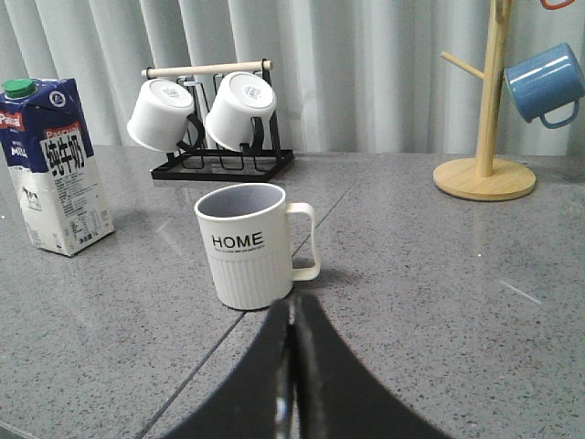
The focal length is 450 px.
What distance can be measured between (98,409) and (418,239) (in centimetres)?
34.7

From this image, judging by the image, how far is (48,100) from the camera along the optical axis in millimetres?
497

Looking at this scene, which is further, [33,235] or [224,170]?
[224,170]

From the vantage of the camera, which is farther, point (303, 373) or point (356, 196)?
point (356, 196)

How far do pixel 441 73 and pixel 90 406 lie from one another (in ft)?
2.135

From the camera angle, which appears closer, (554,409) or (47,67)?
(554,409)

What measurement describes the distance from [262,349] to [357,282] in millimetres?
361

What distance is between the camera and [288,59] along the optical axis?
79.6 centimetres

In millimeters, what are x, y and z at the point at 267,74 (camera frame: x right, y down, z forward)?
(-35, -207, 696)

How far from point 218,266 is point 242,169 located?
36.6 cm

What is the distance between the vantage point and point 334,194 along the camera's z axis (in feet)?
2.099

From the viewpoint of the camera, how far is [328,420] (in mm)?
64

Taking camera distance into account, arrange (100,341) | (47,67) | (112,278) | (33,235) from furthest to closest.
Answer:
(47,67) > (33,235) > (112,278) > (100,341)

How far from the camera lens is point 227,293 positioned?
0.410 meters

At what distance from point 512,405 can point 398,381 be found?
72mm

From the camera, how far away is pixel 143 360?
0.368m

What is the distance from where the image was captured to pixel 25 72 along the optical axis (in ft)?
3.489

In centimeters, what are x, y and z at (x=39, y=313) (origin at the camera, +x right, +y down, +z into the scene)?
(-24.8, 10.3, 45.0)

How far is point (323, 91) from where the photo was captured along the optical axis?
77.8cm

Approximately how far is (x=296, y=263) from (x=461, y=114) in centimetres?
40.7

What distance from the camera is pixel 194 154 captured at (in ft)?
2.850

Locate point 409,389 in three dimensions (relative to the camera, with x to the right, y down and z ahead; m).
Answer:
(0.082, 0.124, 0.312)

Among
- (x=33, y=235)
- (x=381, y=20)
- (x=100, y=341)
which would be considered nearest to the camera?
(x=100, y=341)
